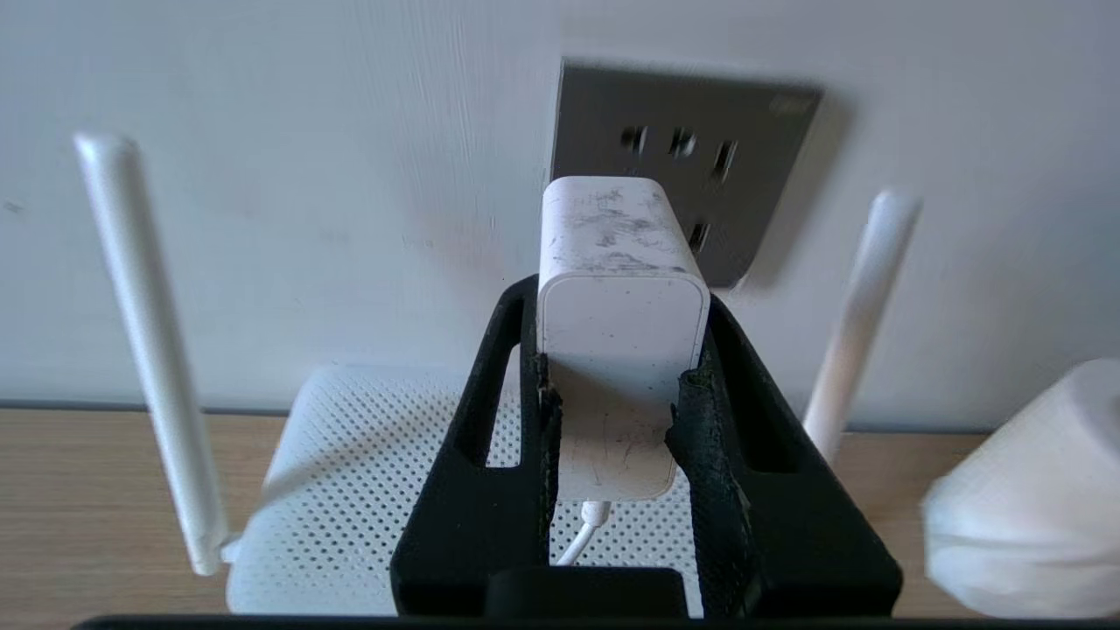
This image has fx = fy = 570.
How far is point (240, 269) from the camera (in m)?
0.233
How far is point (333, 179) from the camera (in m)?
0.209
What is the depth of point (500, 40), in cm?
18.0
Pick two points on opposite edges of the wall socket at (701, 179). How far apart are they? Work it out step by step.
Physical span ≈ 8.9 cm
Edges: (552, 165), (782, 188)
Span in the image = sqrt((782 - 552)^2 + (188 - 165)^2) = 231 px
